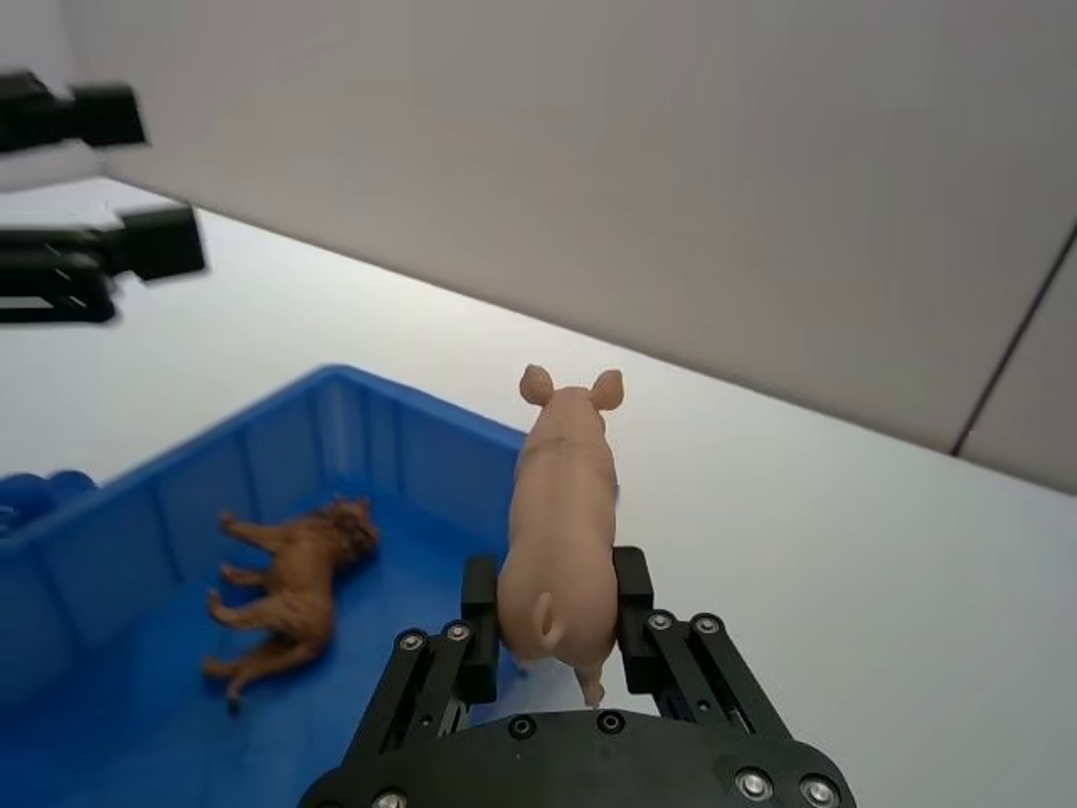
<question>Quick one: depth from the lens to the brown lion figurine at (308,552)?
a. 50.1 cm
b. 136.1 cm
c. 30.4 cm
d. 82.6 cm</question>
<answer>c. 30.4 cm</answer>
